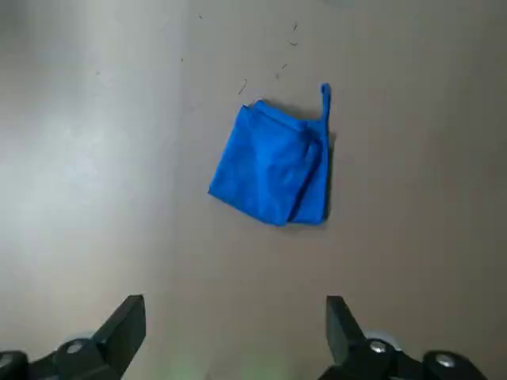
Input: Tell me the sideways distance I'd have to cover to line up with the blue cloth near (273, 165). (Unit: millimetres)
Output: 33 millimetres right
Input: Would moving the gripper 300 millimetres in its pointing direction leave it still before the blue cloth near (273, 165)? True or false?
Output: false
Input: For the blue cloth near (273, 165), give the up-or-down offset from the gripper's boresight in the wrist image. (Unit: millimetres)
Output: 60 millimetres up
